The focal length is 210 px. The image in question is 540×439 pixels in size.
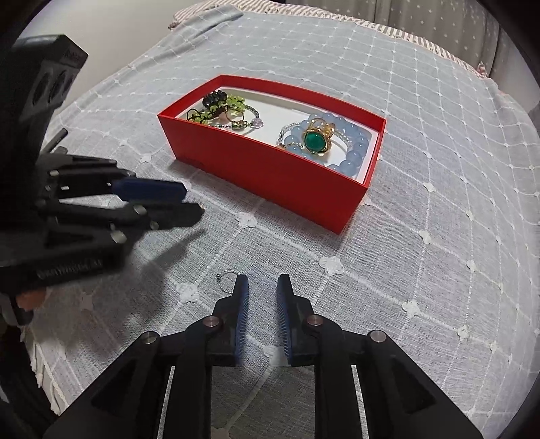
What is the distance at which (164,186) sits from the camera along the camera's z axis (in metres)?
0.143

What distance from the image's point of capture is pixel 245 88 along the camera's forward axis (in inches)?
7.23

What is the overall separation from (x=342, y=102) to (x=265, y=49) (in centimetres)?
51.5

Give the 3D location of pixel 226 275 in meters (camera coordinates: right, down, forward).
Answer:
(-0.025, 0.033, 0.137)

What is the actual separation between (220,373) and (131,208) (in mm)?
109

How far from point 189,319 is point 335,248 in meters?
0.113

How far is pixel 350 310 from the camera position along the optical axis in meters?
0.119

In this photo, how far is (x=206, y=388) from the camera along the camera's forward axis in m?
0.047

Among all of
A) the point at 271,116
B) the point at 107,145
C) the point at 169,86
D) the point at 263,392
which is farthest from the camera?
the point at 169,86

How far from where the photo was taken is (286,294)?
3.96 inches

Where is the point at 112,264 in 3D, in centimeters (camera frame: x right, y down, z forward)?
(-6.8, 1.6, 7.3)

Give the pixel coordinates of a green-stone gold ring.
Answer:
(317, 140)

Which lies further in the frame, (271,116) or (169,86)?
(169,86)

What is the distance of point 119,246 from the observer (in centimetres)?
7.5

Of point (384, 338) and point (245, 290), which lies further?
point (245, 290)

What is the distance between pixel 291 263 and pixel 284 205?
0.046 m

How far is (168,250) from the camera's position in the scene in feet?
0.481

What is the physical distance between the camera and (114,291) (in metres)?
0.127
